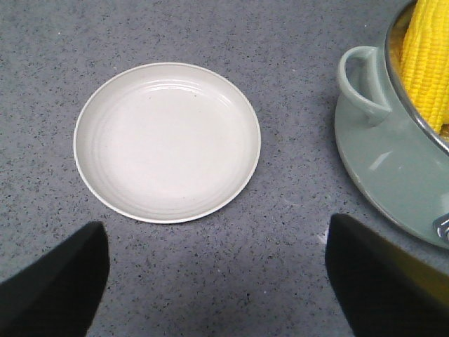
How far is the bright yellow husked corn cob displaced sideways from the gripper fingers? Right: 18.2 centimetres
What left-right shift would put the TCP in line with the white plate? Left: 5.1 centimetres
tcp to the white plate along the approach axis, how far 27.2 centimetres
